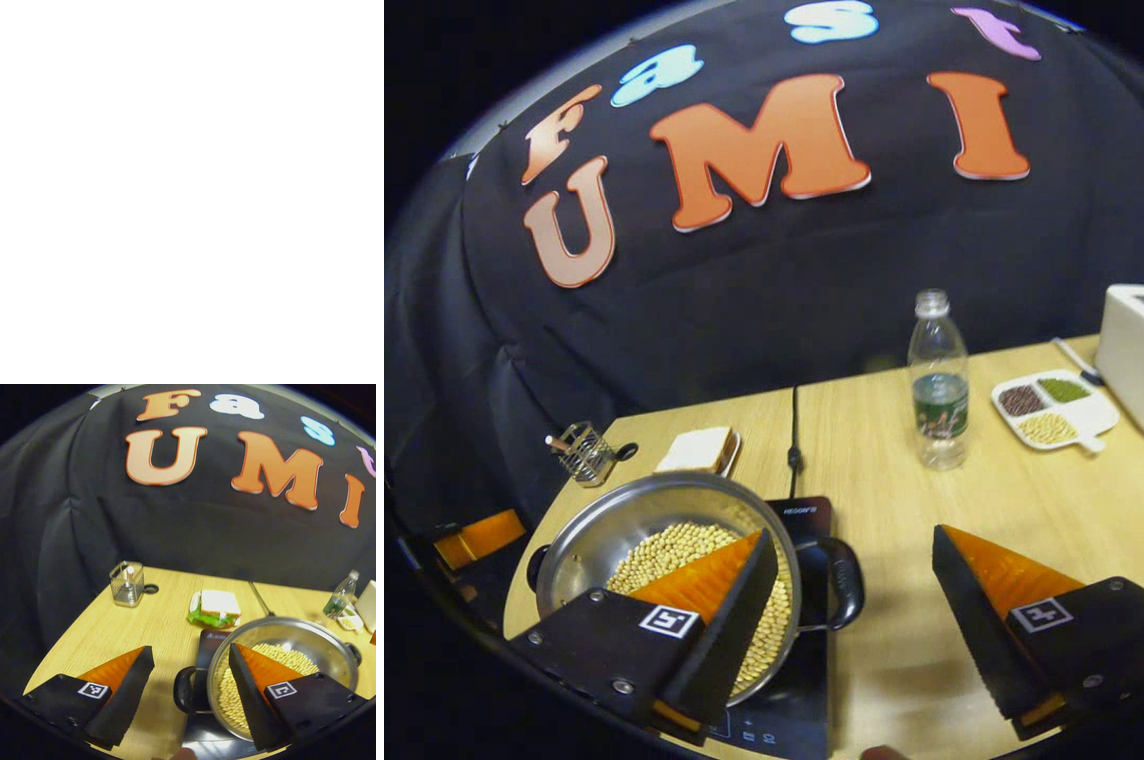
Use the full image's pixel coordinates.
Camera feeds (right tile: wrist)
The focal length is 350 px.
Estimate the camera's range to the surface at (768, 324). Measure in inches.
around 24.6 in
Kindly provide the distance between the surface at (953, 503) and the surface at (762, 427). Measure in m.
around 0.317 m
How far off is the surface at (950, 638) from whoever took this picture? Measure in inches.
around 6.4 in
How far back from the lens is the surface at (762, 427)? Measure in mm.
around 533 mm
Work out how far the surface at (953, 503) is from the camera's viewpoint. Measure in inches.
around 11.5 in
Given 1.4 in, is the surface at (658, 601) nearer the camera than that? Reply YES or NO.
NO
